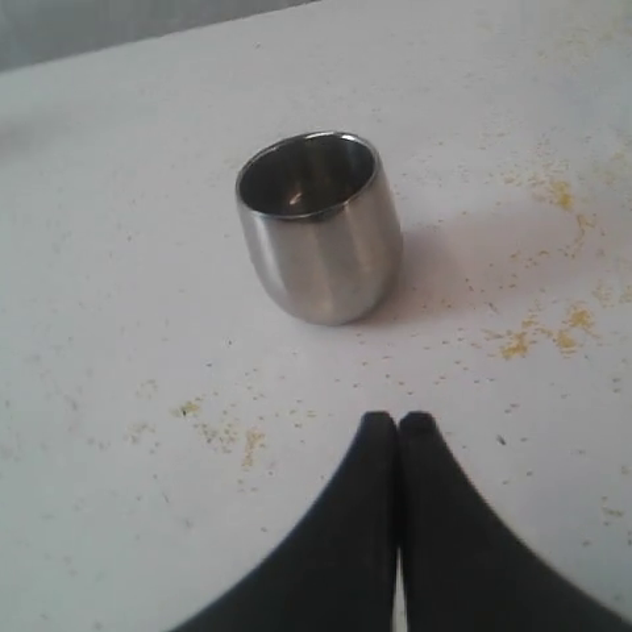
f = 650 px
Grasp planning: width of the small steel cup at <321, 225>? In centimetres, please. Around 7.0 cm
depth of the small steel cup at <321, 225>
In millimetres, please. Around 274 mm
